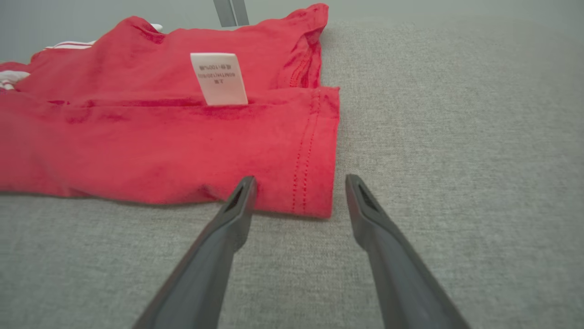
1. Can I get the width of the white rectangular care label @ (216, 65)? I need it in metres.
About 0.026 m
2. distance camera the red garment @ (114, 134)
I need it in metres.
About 0.149 m
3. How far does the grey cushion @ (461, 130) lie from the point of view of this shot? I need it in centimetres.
About 14.1 cm
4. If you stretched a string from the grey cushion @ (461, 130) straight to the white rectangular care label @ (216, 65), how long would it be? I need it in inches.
About 6.1 in
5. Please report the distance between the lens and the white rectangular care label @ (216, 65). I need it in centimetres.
About 12.4 cm
